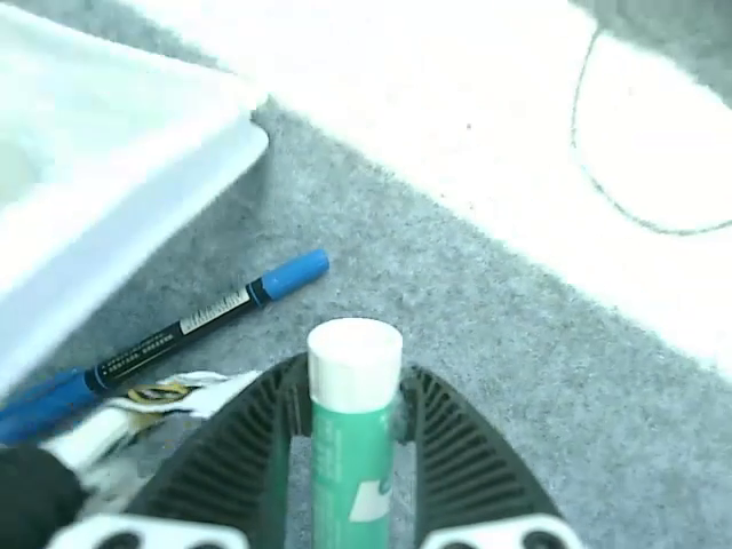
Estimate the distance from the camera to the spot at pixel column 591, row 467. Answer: Approximately 8.2 inches
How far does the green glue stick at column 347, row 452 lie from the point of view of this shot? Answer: Approximately 4.5 inches
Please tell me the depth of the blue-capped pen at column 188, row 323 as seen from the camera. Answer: Approximately 7.8 inches
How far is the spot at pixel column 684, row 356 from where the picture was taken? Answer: Approximately 8.3 inches
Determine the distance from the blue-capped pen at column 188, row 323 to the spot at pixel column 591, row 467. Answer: Approximately 6.7 inches
